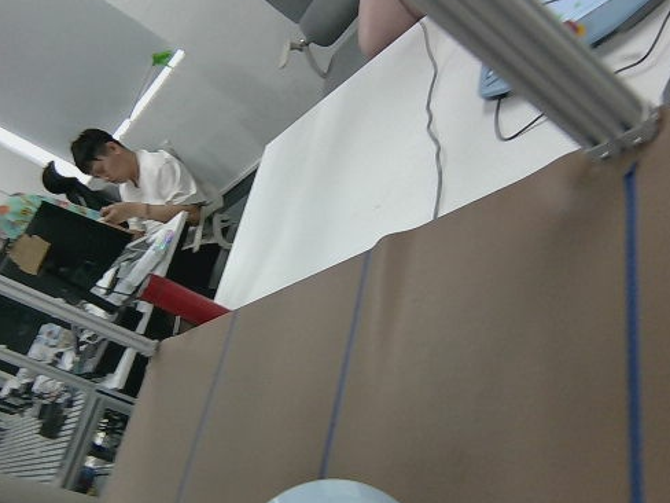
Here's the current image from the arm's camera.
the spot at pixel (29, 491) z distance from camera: 1.75 metres.
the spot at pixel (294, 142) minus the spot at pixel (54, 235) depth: -0.44 metres.
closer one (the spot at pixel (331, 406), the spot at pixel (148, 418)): The spot at pixel (331, 406).
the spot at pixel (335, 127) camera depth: 1.54 metres.
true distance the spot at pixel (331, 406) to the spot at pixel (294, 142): 1.03 metres.
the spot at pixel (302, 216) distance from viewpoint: 1.45 metres.
